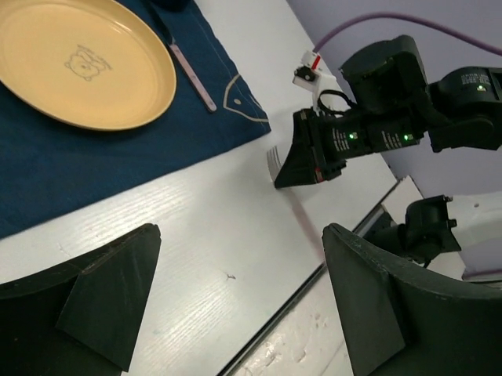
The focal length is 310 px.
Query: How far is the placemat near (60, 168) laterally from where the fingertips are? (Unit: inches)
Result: left by 7.2 in
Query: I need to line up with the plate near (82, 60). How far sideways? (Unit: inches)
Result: left by 7.5 in
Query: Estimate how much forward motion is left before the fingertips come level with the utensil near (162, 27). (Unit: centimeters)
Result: 39.5 cm
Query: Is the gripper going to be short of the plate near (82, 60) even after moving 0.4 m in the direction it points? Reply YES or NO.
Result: NO
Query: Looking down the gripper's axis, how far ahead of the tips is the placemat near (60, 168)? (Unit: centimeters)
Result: 12.5 cm
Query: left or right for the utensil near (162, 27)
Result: left
